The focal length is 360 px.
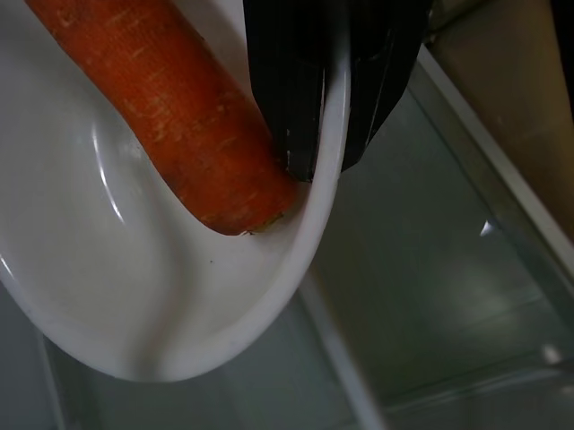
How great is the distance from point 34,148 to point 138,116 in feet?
0.296

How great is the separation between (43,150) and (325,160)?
0.144 meters

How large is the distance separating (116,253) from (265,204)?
90mm

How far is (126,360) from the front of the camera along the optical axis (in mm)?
116

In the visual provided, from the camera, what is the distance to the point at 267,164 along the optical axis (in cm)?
9.5

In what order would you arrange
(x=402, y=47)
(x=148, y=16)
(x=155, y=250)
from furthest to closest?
(x=155, y=250) > (x=148, y=16) > (x=402, y=47)

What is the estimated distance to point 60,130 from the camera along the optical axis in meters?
0.158

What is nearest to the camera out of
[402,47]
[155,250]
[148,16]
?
[402,47]

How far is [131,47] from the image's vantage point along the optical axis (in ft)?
0.318

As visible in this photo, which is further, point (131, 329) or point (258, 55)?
point (131, 329)

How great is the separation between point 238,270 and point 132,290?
48 millimetres

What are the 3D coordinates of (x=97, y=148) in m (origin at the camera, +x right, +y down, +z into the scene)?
(-0.088, -0.034, 0.164)

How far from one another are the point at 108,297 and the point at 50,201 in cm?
5.3

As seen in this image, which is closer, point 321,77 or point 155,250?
point 321,77

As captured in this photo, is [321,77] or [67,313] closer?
[321,77]

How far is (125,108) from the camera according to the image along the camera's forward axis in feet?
0.337

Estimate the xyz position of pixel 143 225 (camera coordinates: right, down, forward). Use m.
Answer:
(-0.063, 0.001, 0.157)

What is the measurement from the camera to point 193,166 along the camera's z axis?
92 millimetres

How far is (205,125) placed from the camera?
9.1cm

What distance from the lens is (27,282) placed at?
0.134 m

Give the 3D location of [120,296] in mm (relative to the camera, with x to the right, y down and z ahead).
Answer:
(-65, 29, 139)

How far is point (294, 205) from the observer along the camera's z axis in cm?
10.3
